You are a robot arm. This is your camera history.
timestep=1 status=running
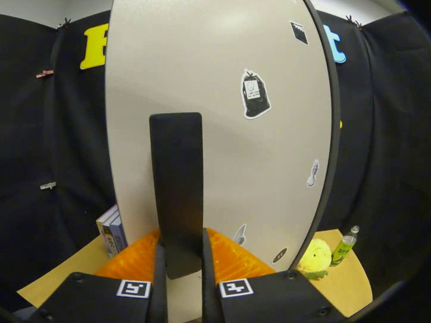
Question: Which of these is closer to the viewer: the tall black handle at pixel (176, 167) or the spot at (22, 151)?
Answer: tall black handle at pixel (176, 167)

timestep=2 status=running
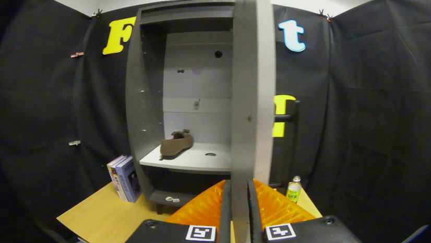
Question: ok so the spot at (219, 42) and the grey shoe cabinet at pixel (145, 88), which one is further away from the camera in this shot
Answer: spot at (219, 42)

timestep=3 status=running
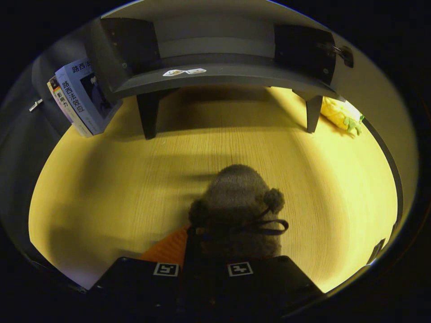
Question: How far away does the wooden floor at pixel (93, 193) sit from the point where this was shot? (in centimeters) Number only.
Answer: 17.7

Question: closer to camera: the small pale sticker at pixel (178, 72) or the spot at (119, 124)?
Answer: small pale sticker at pixel (178, 72)

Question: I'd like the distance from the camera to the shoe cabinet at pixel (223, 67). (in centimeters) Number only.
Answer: 17.3

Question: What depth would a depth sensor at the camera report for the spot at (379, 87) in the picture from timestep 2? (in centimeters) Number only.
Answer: 53.6

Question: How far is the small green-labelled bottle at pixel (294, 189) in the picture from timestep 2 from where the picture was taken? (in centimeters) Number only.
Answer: 61.1

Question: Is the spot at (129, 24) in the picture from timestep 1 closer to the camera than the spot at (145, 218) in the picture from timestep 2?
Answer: yep

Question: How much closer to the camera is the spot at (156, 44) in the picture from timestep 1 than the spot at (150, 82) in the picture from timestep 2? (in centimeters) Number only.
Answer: 50.6

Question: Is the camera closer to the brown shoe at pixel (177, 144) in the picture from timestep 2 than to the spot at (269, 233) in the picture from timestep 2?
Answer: nope

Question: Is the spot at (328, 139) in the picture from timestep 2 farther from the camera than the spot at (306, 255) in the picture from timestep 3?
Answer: yep

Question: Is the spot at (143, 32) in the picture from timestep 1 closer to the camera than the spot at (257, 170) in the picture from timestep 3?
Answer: yep

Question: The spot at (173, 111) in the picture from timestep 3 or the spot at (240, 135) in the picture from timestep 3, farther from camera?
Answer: spot at (173, 111) in the picture from timestep 3

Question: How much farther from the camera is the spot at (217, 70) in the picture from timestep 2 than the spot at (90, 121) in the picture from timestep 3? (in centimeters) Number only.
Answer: 49.4

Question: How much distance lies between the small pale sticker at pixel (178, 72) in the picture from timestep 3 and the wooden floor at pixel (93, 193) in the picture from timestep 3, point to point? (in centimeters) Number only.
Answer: 25.5

